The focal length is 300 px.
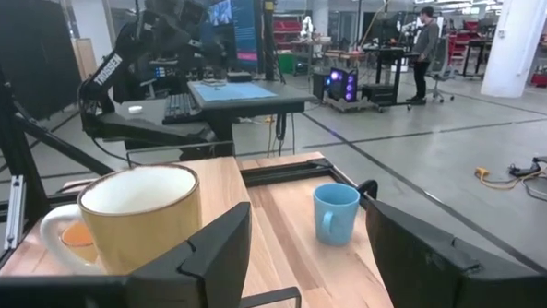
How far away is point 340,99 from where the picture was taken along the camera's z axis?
487.2 centimetres

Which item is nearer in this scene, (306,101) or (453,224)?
(306,101)

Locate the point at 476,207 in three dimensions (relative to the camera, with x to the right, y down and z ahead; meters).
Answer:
(1.570, 0.410, 2.251)

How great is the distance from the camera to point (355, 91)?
4748 mm

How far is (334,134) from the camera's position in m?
3.850

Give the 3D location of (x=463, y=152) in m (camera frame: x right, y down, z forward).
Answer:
(2.093, -0.015, 3.224)

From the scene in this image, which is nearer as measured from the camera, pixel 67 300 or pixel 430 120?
pixel 67 300

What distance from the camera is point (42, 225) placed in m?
0.246

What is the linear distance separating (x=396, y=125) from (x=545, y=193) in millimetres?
1941

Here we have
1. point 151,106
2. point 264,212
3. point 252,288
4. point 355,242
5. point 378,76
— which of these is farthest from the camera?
point 378,76

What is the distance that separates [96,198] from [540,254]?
240.7cm

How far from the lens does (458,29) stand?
5296 millimetres

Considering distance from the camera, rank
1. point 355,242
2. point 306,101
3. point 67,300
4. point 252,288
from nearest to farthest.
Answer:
point 67,300 < point 252,288 < point 355,242 < point 306,101

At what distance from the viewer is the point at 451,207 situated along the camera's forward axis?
88.34 inches

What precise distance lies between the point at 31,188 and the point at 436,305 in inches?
32.41

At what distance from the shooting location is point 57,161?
3123 mm

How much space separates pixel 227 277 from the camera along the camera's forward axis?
7.6cm

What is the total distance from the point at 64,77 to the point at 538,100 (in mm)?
7826

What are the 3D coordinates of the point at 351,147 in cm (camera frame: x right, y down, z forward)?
(90.7, -7.9, 343.6)

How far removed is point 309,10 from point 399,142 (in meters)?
2.998

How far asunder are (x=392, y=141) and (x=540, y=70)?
426.2cm

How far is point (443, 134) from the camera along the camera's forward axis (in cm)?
375.6

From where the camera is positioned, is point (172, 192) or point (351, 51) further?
point (351, 51)
